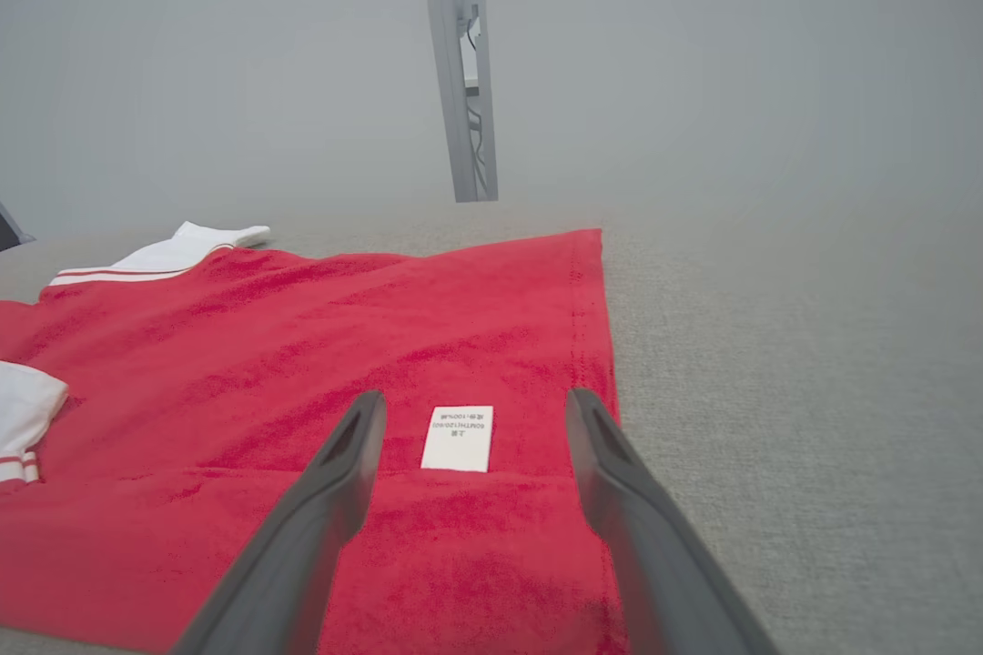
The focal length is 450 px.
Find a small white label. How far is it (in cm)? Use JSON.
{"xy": [459, 426], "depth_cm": 18.5}
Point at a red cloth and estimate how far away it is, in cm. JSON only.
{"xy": [217, 360], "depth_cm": 24.2}
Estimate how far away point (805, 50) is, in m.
0.514
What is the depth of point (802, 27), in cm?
50.2
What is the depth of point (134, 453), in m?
0.205
